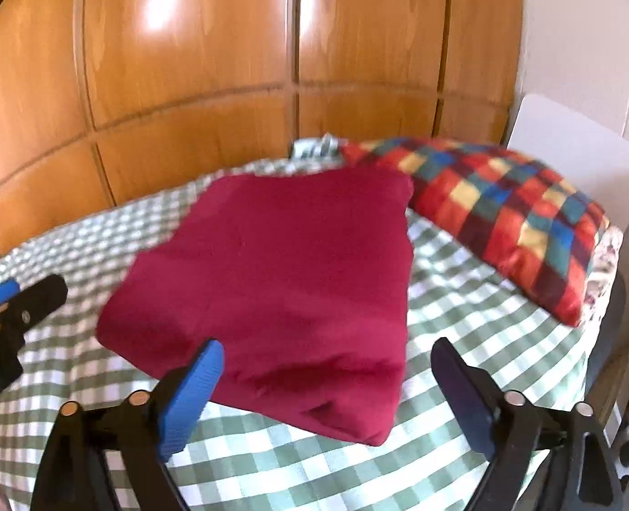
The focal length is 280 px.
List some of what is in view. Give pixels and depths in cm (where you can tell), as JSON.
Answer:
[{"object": "white board", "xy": [577, 144]}, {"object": "multicoloured checked pillow", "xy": [509, 217], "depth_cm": 29.4}]

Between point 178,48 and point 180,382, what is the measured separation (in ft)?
1.714

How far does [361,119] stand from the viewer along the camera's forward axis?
58.5 centimetres

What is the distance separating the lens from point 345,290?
0.194 metres

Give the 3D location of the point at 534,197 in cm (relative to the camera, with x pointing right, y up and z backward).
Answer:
(32.9, 9.2, -32.1)

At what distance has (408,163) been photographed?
0.407 m

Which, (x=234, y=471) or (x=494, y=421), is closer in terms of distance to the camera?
(x=494, y=421)

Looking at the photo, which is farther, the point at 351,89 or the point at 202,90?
the point at 351,89

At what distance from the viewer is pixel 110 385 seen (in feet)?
0.591

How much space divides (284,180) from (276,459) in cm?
25.8

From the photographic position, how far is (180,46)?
1.133 ft

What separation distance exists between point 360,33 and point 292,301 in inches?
22.32

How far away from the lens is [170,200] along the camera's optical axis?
41.7cm

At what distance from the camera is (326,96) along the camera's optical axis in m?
0.519

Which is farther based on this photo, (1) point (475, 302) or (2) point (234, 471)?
(1) point (475, 302)

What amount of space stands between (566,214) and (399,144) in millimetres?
310

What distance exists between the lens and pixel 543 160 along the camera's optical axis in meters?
0.678

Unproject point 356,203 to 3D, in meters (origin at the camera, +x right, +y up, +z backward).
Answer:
(0.039, 0.049, -0.262)
